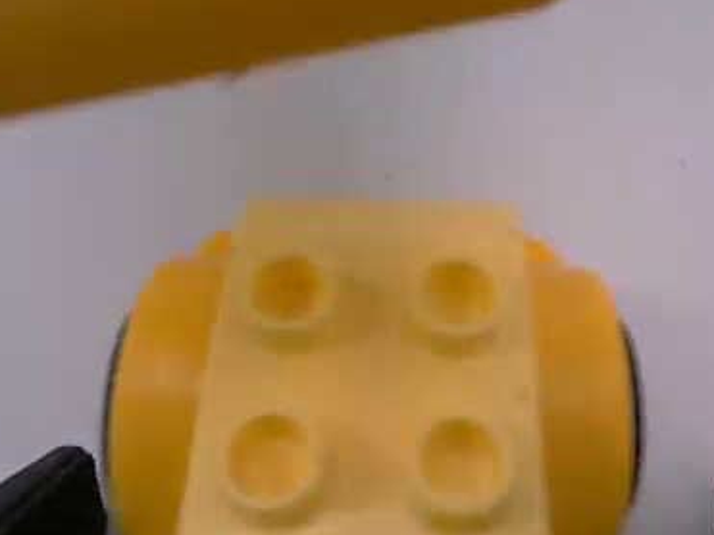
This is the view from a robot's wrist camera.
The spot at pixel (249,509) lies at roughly 6.6 cm from the camera.
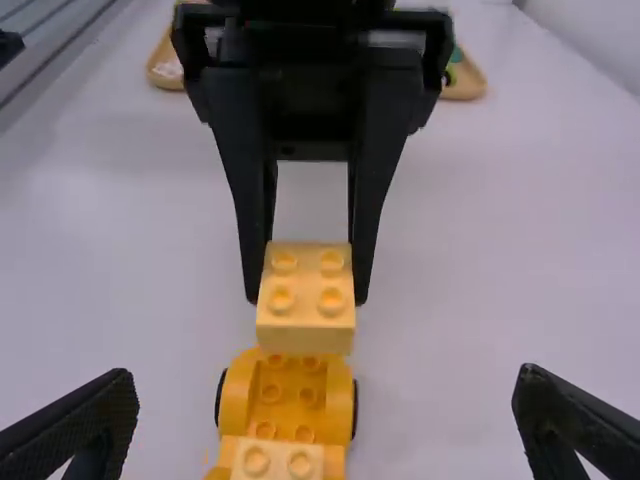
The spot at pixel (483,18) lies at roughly 65.7 cm from the camera.
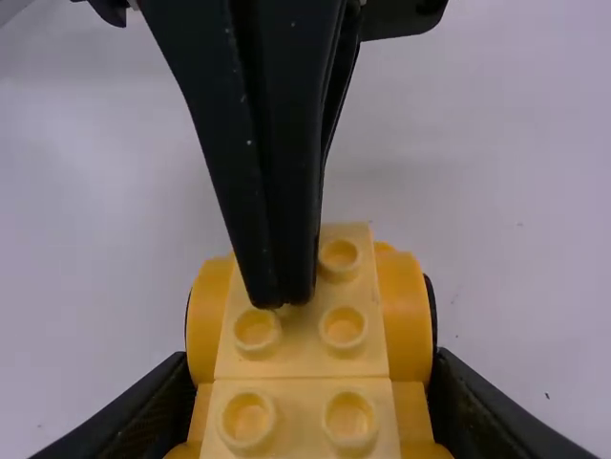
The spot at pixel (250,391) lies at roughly 6.5 cm from the camera.
